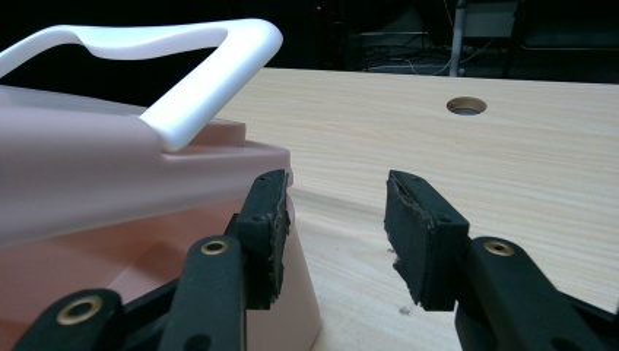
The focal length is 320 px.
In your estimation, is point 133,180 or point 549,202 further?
point 549,202

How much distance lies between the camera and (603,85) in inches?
16.01

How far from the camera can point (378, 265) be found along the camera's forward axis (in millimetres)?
271

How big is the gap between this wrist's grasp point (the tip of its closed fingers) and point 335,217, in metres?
0.21

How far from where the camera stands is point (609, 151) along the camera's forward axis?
320mm

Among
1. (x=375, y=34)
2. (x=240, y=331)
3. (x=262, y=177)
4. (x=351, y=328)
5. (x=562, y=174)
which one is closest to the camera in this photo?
(x=240, y=331)

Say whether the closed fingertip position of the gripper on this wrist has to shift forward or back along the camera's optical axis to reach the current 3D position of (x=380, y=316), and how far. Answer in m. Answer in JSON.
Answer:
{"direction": "forward", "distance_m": 0.126}

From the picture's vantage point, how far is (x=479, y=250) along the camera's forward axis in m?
0.07

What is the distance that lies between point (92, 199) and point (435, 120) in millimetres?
406

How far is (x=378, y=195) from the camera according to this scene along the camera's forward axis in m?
0.33

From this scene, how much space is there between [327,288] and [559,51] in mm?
1162

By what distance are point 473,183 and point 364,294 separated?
16.5cm

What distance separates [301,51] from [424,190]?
1950 mm

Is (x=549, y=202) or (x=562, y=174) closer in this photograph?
(x=549, y=202)

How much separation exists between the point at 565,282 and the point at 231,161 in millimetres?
257

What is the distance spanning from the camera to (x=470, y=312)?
0.07 m

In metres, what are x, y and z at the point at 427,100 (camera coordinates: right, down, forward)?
(0.170, -0.108, 0.456)

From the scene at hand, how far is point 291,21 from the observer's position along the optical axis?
1853mm

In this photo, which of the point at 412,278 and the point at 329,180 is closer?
the point at 412,278

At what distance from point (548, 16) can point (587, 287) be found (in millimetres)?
1160

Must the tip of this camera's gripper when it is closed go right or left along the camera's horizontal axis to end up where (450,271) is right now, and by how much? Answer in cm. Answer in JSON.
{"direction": "right", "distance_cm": 2.4}

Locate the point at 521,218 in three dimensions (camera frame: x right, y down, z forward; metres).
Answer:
(0.189, 0.039, 0.279)

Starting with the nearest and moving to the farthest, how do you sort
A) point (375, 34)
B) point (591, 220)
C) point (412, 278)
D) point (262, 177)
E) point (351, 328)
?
point (412, 278) < point (262, 177) < point (351, 328) < point (591, 220) < point (375, 34)

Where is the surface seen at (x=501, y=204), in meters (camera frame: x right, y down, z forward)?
(0.180, 0.027, 0.295)

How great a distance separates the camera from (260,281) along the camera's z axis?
0.08m

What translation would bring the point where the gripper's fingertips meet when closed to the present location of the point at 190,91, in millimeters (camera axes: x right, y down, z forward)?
(-51, -36, 1)

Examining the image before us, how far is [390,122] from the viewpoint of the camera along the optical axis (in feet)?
1.41
